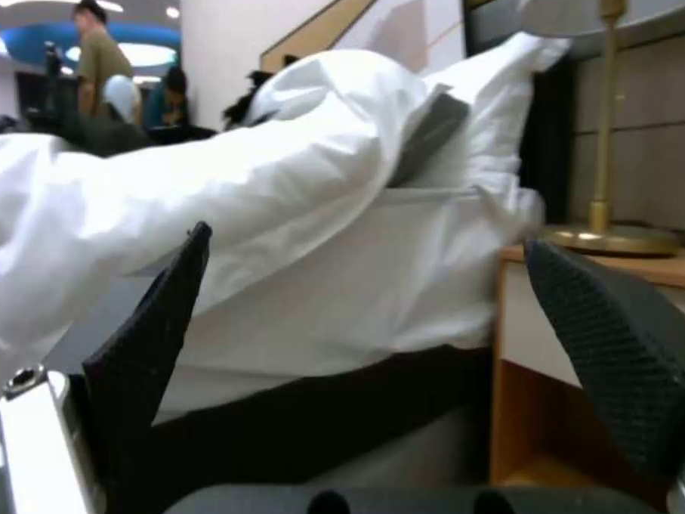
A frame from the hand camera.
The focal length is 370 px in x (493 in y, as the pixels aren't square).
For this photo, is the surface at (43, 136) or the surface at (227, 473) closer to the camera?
the surface at (43, 136)
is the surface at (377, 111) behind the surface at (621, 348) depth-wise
yes
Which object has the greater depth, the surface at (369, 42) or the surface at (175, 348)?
the surface at (369, 42)
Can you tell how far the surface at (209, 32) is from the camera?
2.805 meters
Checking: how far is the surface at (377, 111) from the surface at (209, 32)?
2.740 meters
